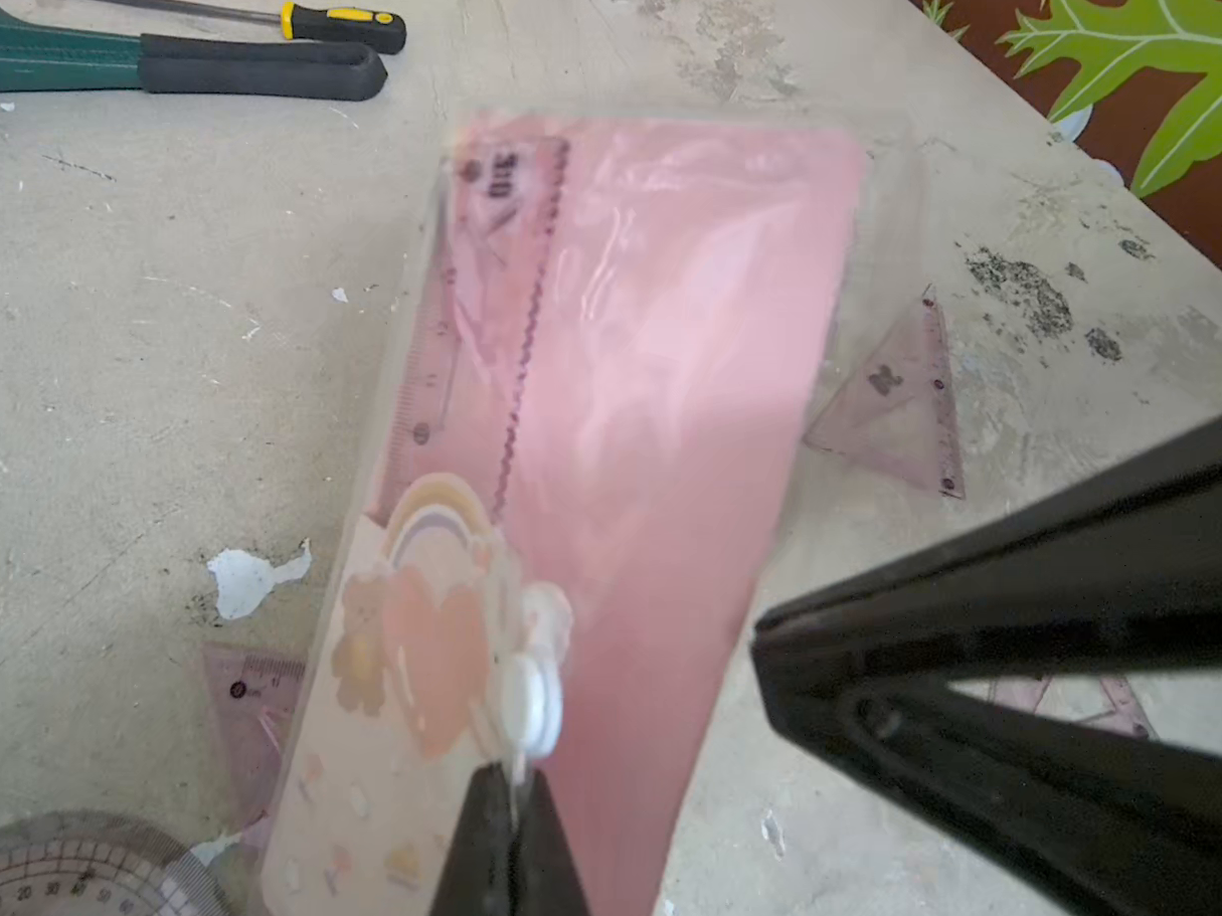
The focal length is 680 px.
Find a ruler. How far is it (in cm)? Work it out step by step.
Pixel: (456, 408)
Opposite edges: (444, 470), (507, 141)
Size in pixels = sqrt((507 - 444)^2 + (470 - 141)^2) = 335 px
Physical size: about 5.7 cm
Depth = focal length * physical size / size in pixels = 680 * 5.7 / 335 = 11.6 cm
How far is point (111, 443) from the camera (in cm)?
21.8
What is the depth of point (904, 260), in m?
0.34
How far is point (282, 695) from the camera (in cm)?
19.0
